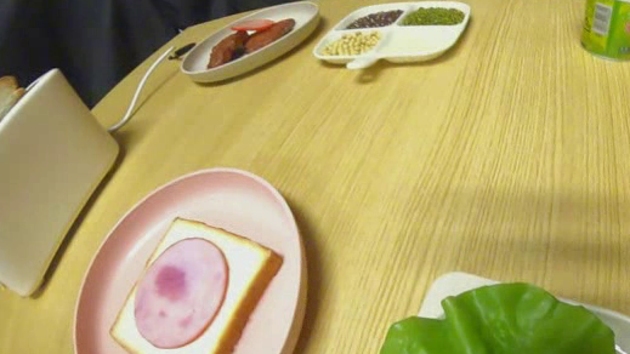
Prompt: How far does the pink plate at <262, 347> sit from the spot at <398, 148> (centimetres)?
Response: 18.3 cm.

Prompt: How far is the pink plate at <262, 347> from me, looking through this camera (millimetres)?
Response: 208 mm.

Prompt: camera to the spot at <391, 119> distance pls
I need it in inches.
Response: 12.6 in.

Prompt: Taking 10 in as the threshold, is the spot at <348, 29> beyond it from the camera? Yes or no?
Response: Yes.

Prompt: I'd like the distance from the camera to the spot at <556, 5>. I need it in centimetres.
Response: 40.5 cm.

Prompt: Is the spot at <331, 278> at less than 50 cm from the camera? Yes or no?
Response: Yes.

